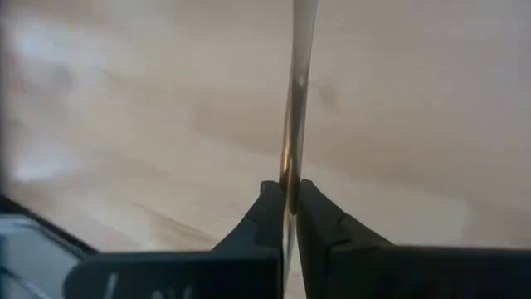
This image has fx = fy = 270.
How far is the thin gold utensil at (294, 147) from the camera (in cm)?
21.6
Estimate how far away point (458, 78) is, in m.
0.153
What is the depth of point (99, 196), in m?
0.353
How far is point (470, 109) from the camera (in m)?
0.152
